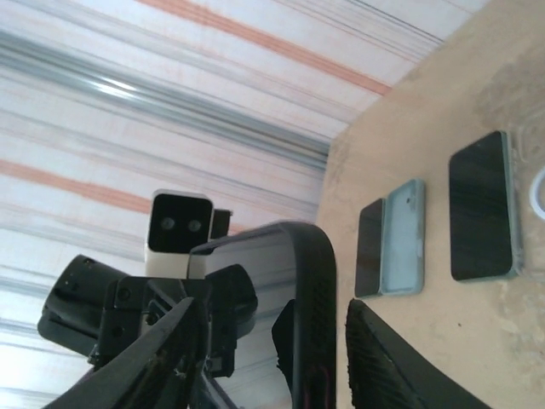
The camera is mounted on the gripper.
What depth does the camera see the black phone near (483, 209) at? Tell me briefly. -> 12.7 inches from the camera.
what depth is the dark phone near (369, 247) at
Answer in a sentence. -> It's about 20.0 inches away.
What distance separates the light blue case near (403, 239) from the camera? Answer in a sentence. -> I'd say 17.3 inches.
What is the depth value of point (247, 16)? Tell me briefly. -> 20.8 inches from the camera.
